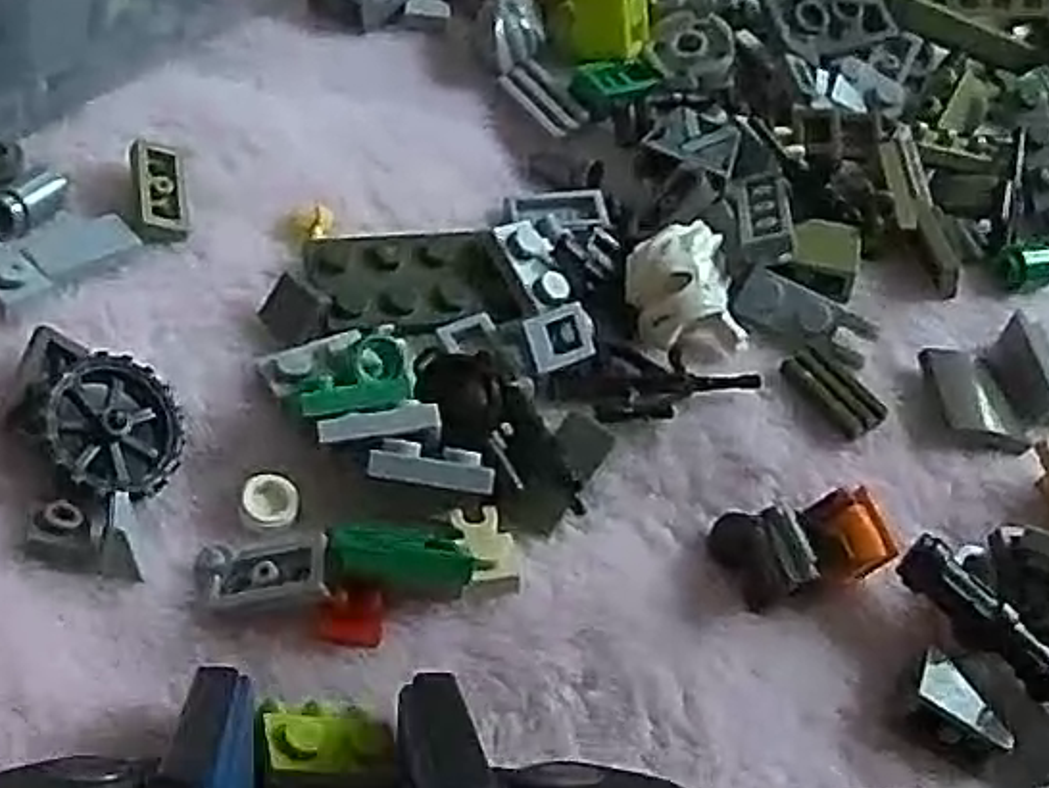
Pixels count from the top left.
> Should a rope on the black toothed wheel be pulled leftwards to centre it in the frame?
no
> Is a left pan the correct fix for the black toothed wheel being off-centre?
yes
